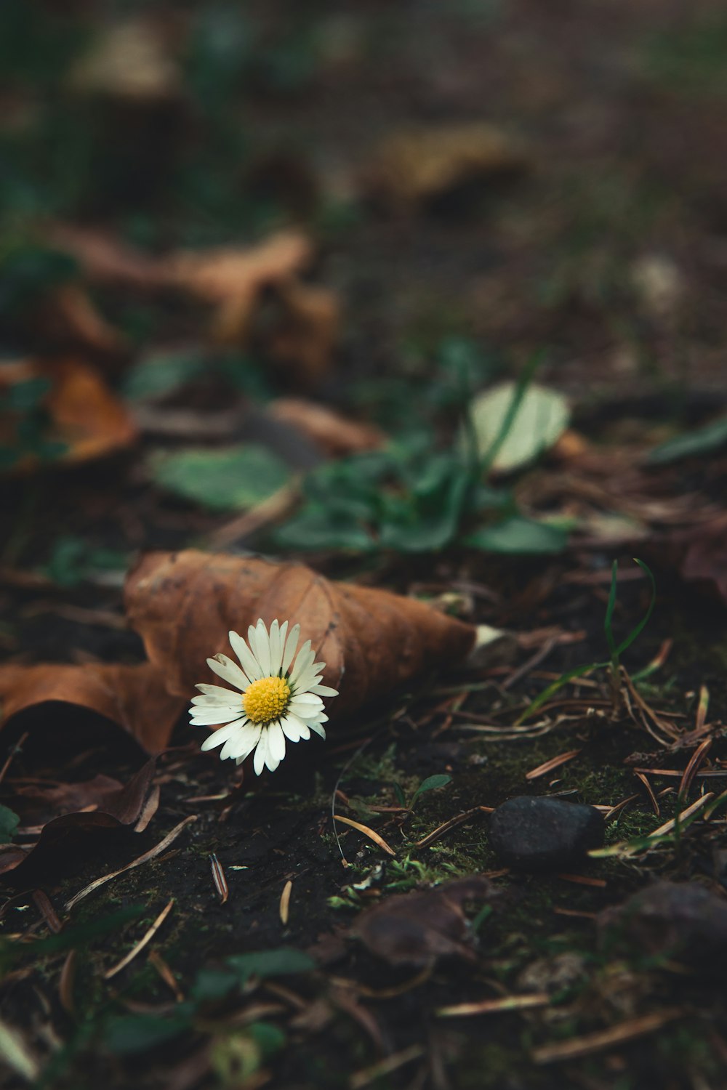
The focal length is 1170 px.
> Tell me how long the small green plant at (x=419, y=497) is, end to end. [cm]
6.0 cm
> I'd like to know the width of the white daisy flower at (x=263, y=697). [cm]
2.5 cm
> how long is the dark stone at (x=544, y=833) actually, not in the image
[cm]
1.7 cm
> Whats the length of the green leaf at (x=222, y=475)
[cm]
3.4 cm
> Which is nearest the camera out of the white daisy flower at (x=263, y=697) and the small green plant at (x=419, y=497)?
the white daisy flower
